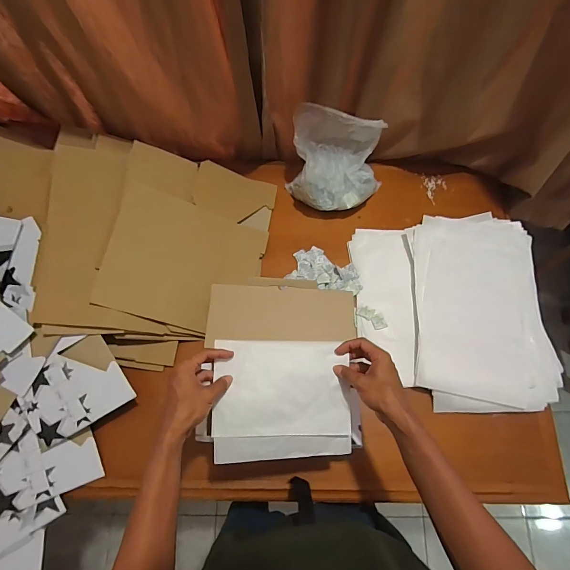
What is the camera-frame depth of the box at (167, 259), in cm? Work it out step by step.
Opposite edges: (114, 225), (259, 273)
True size across the view: about 32.2 cm
Size in pixels = sqrt((259 - 114)^2 + (273 - 225)^2) = 153 px
Focal length: about 330 px
Depth = focal length * true size / size in pixels = 330 * 32.2 / 153 = 69.5 cm
